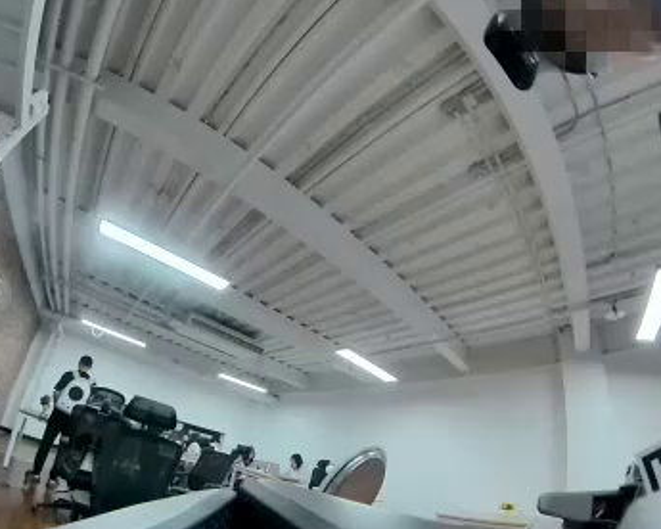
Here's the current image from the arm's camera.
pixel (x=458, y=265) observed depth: 9.4 feet
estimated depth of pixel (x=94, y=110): 4.5 feet
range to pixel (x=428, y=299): 10.9 feet
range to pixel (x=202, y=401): 13.8 feet
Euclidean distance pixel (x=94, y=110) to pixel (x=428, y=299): 11.1 feet
